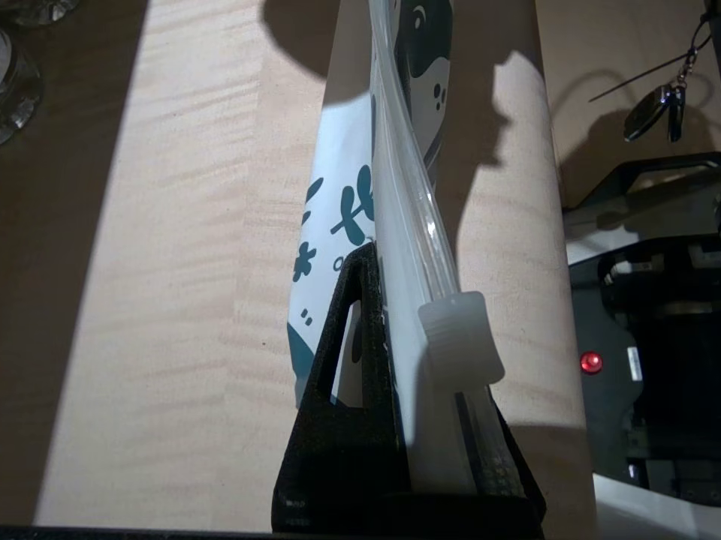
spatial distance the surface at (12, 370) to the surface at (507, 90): 252 mm
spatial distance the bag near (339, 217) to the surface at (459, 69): 116 mm
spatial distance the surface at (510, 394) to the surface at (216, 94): 194 mm
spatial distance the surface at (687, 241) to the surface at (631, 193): 98 mm
